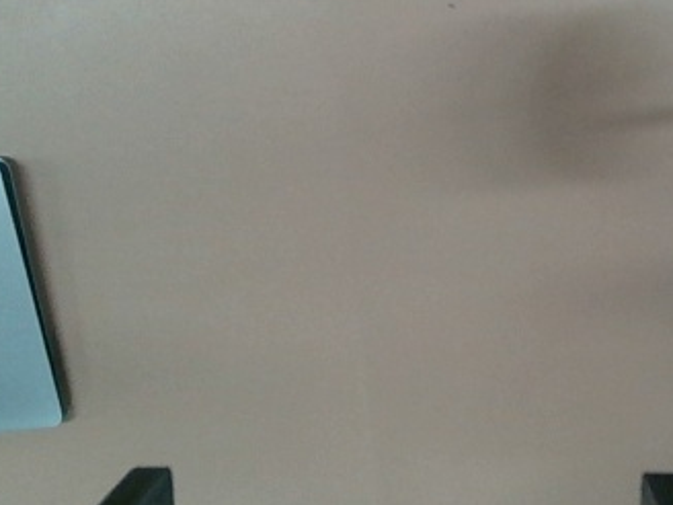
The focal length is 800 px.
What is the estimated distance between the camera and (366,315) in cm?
62.3

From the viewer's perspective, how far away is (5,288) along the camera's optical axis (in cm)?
64.1

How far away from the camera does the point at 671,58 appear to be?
541mm

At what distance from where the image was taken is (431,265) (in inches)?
23.85

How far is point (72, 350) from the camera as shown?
65.8cm

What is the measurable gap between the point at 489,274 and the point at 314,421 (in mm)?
184

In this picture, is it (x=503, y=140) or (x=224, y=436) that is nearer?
(x=503, y=140)

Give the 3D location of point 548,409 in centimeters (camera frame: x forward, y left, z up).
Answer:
(62.8, -17.1, -12.6)

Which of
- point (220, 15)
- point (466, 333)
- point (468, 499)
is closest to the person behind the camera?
point (220, 15)

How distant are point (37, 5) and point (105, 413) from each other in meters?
0.31

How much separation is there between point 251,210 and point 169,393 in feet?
0.54

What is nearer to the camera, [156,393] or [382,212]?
[382,212]

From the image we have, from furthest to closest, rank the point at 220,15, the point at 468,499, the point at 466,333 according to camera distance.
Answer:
1. the point at 468,499
2. the point at 466,333
3. the point at 220,15

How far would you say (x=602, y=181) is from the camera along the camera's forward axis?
57.2cm

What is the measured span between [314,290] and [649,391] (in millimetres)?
278

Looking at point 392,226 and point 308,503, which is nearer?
point 392,226

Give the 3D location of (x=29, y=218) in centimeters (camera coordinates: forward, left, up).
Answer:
(63.1, 22.4, 2.6)

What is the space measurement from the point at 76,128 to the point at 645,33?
1.372ft

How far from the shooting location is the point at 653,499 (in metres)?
0.13

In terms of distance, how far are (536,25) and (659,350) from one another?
0.27 meters

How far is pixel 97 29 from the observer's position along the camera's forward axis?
586mm

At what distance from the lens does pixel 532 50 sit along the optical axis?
21.72 inches

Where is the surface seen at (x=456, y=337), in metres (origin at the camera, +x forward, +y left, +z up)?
(0.620, -0.095, -0.066)
